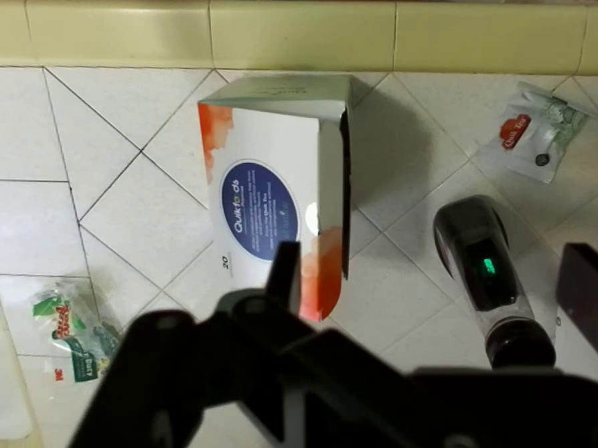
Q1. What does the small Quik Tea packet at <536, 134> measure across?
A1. 2.6 inches

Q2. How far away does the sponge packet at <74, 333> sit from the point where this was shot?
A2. 20.2 inches

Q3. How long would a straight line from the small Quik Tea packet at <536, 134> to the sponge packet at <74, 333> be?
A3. 19.5 inches

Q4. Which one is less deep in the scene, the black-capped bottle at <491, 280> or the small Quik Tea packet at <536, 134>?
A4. the black-capped bottle

